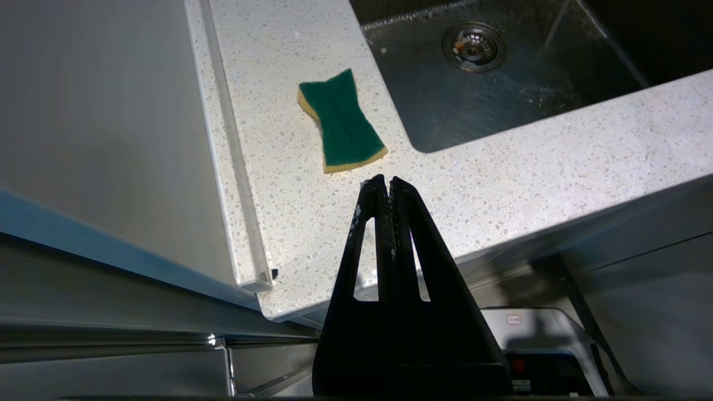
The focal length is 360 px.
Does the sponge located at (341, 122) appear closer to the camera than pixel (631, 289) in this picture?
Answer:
Yep
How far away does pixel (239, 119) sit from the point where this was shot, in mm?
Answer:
Maybe 332 millimetres.
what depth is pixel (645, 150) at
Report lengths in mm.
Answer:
Around 306 millimetres.
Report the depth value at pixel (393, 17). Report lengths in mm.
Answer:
665 millimetres from the camera.
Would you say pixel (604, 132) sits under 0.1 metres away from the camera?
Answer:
Nope
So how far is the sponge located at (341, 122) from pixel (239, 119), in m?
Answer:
Looks like 0.093 metres.
